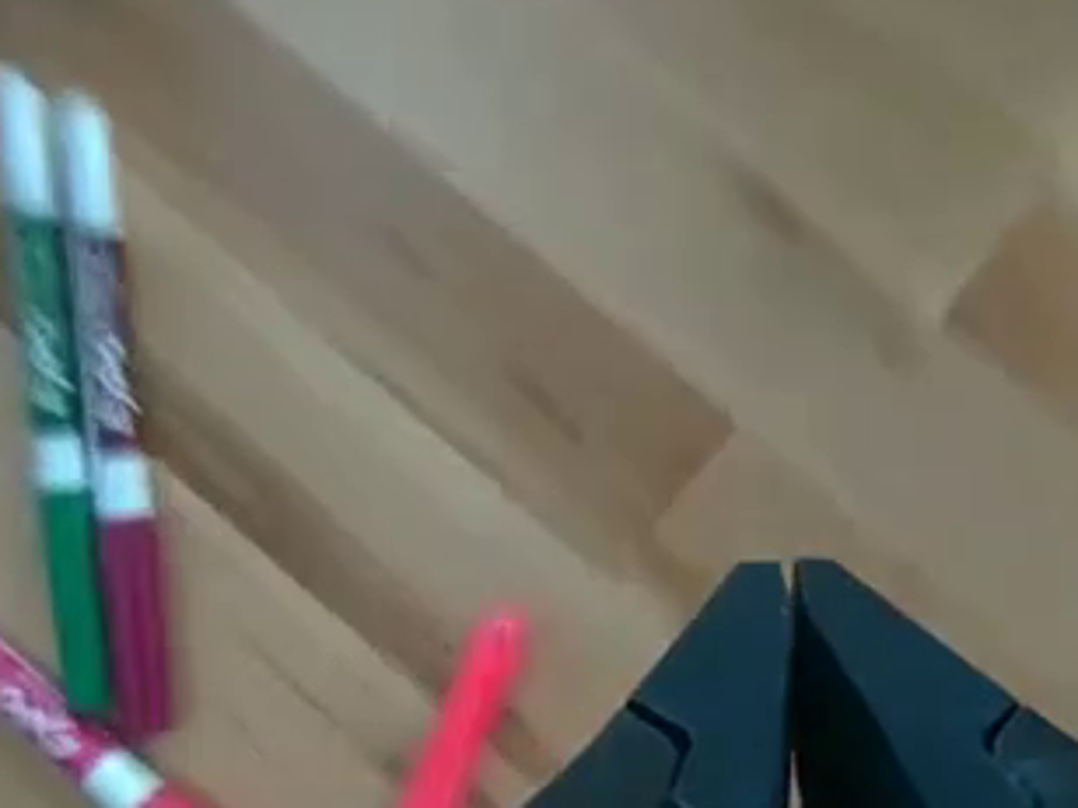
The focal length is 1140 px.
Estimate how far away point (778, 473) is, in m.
0.24
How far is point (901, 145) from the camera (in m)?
0.25
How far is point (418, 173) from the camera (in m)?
0.25
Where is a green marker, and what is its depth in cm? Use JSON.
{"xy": [26, 183], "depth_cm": 24.3}
